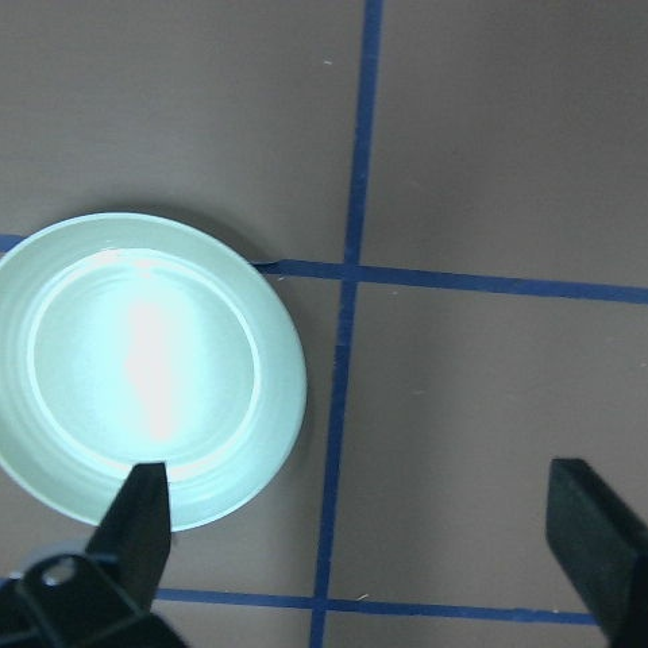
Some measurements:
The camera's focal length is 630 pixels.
Query: Which way to the plate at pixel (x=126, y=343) from the tool tip, left or right? Answer in a sentence.
Result: From the hand's current position, the plate is to the left.
